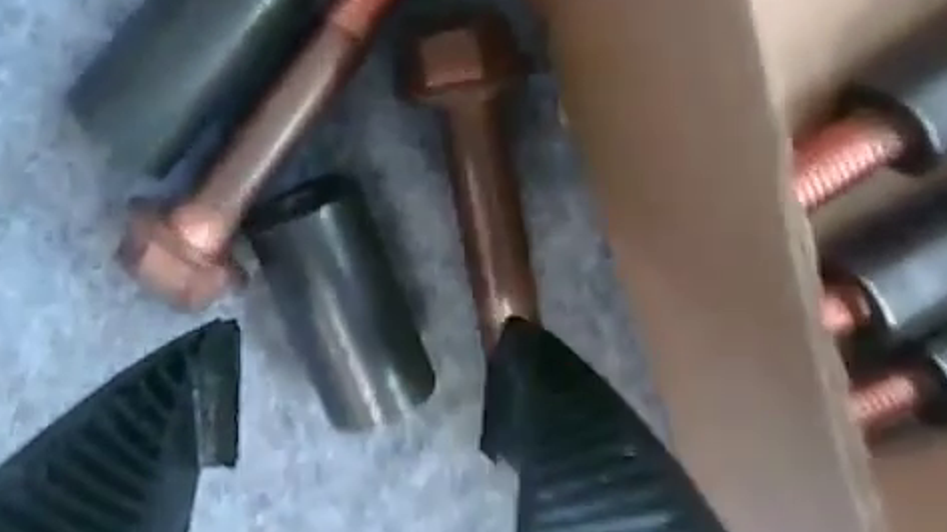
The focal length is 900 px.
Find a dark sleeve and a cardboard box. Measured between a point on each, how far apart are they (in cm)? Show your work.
Dark sleeve: at (341, 301), depth: about 12.6 cm
Cardboard box: at (635, 91), depth: about 10.5 cm
Offset in the image plane: about 4.4 cm
Depth offset = 12.6 - 10.5 = 2.1 cm
Distance = sqrt(offset in the image plane^2 + depth offset^2) = sqrt(4.4^2 + 2.1^2) = 4.9 cm
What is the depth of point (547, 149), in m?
0.14
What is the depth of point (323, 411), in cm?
14.2
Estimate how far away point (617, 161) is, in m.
0.12
